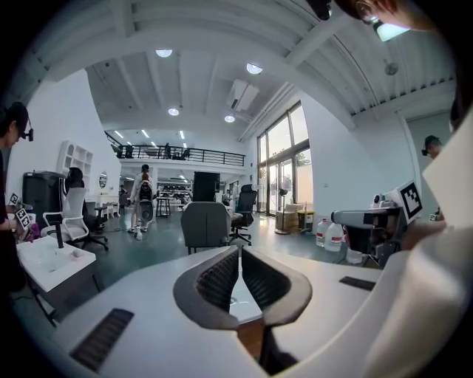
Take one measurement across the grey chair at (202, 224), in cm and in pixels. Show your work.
Actual size ≈ 44.3 cm
Endpoints: (181, 229), (230, 219)
Size in pixels = √((230 - 181)² + (229 - 219)²) = 50 px
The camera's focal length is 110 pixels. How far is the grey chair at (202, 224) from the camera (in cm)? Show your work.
Distance from the camera = focal length · actual size / size in pixels = 110 · 44.3 / 50 = 97.5 cm
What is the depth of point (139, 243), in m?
1.519
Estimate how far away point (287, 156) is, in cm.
397.4
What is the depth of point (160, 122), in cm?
517.9
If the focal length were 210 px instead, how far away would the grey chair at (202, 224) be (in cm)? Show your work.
Distance from the camera = focal length · actual size / size in pixels = 210 · 44.3 / 50 = 186.1 cm
